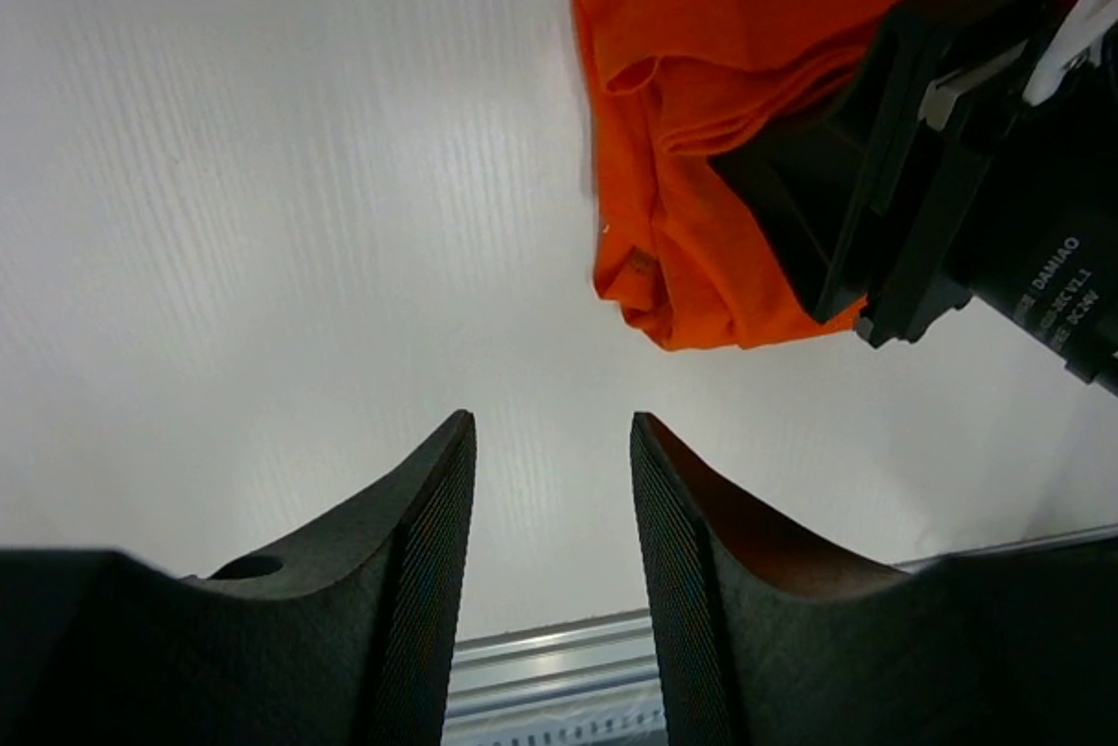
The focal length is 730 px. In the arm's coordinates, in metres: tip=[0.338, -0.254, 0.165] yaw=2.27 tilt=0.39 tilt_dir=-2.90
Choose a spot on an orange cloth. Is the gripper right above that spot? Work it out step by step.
Orange cloth: pixel (732, 11)
Spot straight below the gripper: (484, 189)
Offset right in the picture ≈ 0.079 m
Offset up in the picture ≈ 0.066 m
Picture right, in the arm's axes = (cos(yaw), sin(yaw)) = (cos(2.27), sin(2.27)) = (-0.644, 0.765)
Picture up, in the arm's axes = (-sin(yaw), cos(yaw)) = (-0.765, -0.644)
Move = offset right * picture right + offset up * picture up = 0.079 * (-0.644, 0.765) + 0.066 * (-0.765, -0.644) = (-0.101, 0.018) m
Target = tip + move = (0.338, -0.254) + (-0.101, 0.018) = (0.237, -0.236) m
Length of the move = sqrt((-0.101)^2 + 0.018^2) = 0.103 m
Lined up (within 0.02 m)? 0.103 >= 0.02, so no
